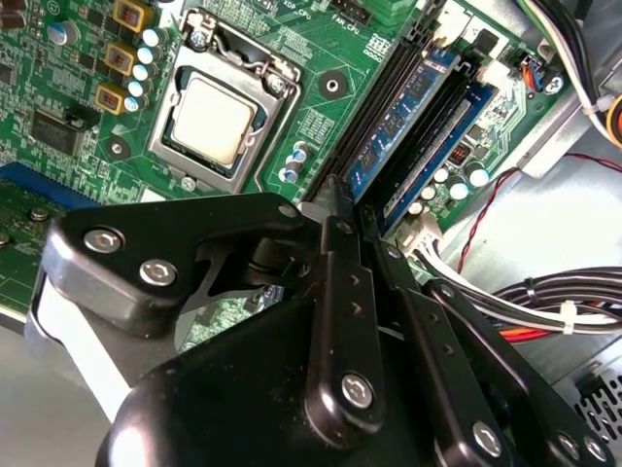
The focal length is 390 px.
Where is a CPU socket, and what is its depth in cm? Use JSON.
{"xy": [231, 92], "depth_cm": 15.9}
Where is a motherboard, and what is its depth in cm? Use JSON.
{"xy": [137, 101], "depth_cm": 16.4}
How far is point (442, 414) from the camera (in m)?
0.072
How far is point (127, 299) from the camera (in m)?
0.070
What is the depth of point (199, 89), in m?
0.158
